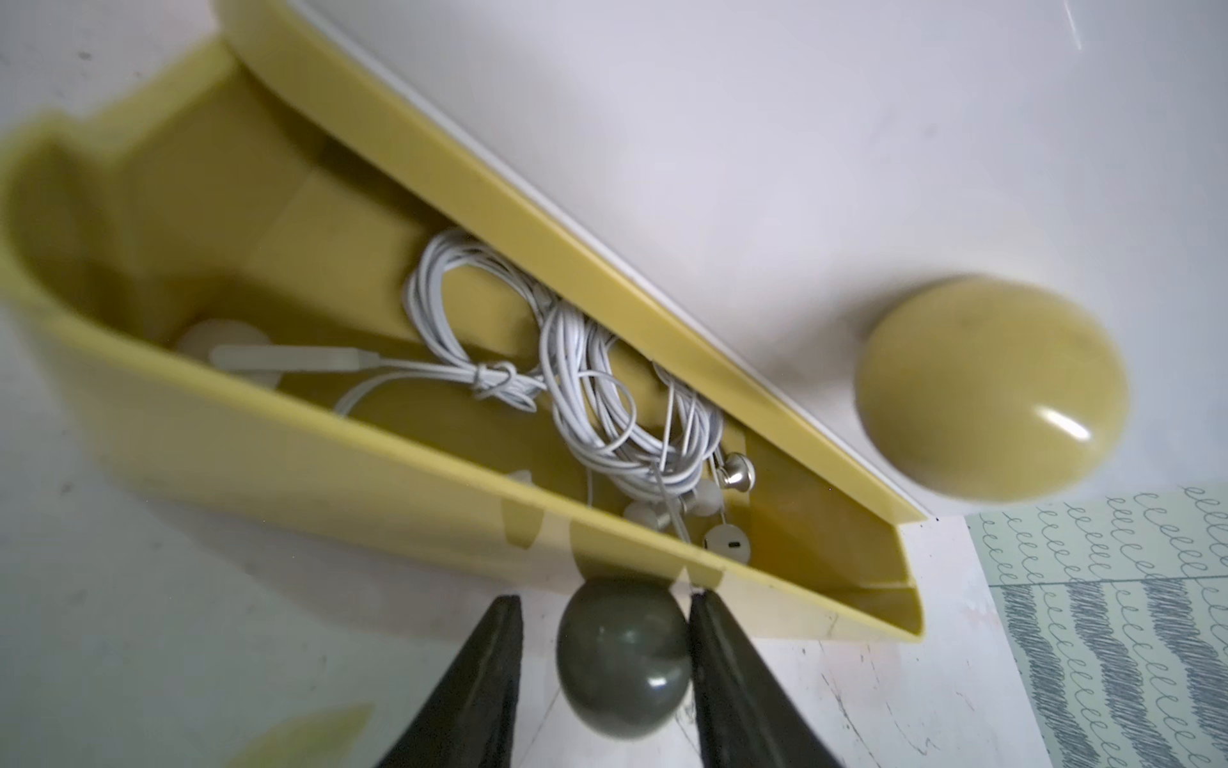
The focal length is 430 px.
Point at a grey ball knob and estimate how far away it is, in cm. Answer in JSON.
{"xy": [624, 654], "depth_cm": 7.7}
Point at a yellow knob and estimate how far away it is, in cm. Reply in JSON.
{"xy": [991, 372], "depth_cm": 4.9}
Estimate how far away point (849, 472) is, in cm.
10.3
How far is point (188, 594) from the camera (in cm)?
7.4
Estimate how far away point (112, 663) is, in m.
0.07
